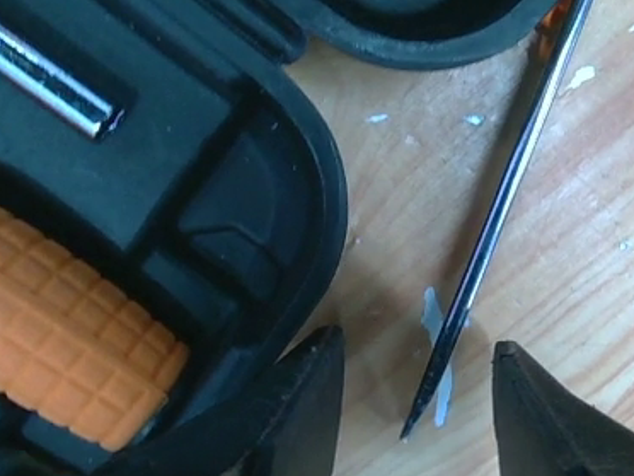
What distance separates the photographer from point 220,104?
12.9cm

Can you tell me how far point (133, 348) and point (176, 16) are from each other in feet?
0.186

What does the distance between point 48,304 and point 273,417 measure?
4.9 centimetres

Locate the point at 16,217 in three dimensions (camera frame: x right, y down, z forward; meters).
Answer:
(-0.055, -0.004, 0.132)

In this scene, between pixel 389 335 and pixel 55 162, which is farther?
pixel 389 335

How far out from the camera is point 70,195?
0.131 meters

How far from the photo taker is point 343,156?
14.5 centimetres

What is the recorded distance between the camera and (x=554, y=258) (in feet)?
0.489

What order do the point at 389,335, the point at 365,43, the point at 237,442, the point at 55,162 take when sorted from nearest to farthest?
the point at 237,442, the point at 365,43, the point at 55,162, the point at 389,335

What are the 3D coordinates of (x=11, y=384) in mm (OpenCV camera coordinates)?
(-52, 25, 122)

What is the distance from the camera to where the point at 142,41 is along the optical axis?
125mm

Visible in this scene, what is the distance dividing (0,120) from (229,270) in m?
0.049

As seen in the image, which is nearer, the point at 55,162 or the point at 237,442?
the point at 237,442

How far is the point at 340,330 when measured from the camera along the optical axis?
145 mm

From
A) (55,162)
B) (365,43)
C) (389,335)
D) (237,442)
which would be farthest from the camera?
(389,335)

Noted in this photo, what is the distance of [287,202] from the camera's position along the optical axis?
0.446 ft

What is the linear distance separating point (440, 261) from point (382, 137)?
0.031 meters

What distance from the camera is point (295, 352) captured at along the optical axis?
127 mm

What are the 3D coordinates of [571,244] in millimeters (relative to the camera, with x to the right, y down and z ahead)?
(59, 2, 149)

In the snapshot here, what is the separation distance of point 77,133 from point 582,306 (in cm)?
11.3

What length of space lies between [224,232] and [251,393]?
0.045 m

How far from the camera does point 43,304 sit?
0.120 meters

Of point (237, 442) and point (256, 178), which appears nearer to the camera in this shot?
point (237, 442)
